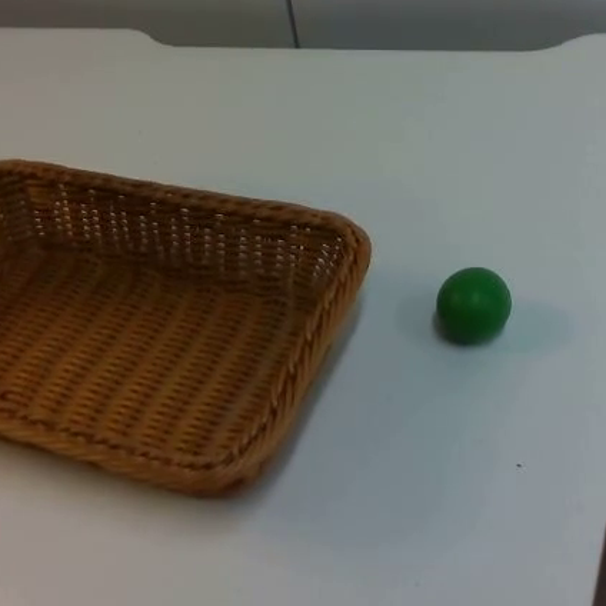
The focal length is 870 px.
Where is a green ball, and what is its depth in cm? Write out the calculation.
Location: (473, 297)
Opposite edges: (473, 267), (473, 343)
Size in the image = 343 - 267 = 76 px
Actual size ~ 4.4 cm
Depth = focal length * actual size / size in the image = 870 * 4.4 / 76 = 50.4 cm
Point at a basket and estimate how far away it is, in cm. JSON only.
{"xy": [130, 328], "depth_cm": 56.1}
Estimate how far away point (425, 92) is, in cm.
71.0
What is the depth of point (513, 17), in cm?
77.7
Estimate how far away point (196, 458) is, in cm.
43.1
